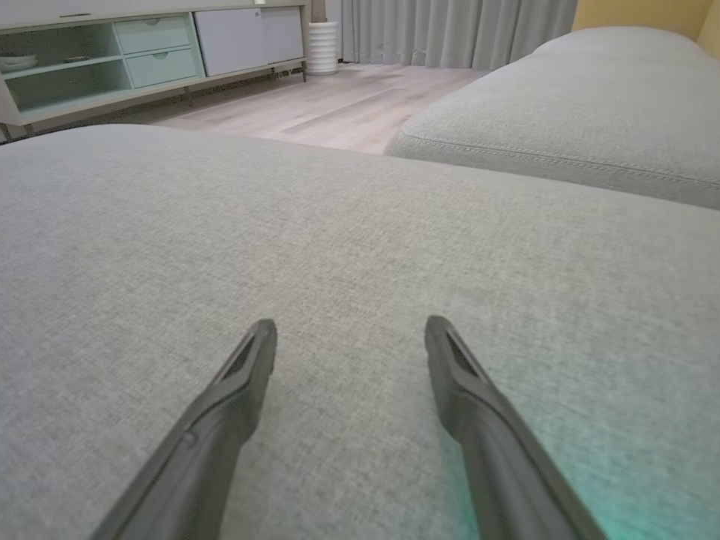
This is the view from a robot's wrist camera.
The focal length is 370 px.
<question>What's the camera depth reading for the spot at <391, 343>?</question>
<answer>The spot at <391, 343> sits about 11 centimetres away.</answer>
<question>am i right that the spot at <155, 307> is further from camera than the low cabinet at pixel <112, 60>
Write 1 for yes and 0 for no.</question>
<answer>0</answer>
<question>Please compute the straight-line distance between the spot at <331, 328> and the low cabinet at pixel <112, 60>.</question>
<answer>They're about 227 centimetres apart.</answer>
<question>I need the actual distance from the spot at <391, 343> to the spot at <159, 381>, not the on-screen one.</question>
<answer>About 7 centimetres.</answer>
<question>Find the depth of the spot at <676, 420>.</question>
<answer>Depth: 9 centimetres.</answer>
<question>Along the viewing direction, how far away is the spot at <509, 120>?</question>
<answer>47 centimetres or so.</answer>
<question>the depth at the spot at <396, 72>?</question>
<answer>Roughly 330 centimetres from the viewpoint.</answer>
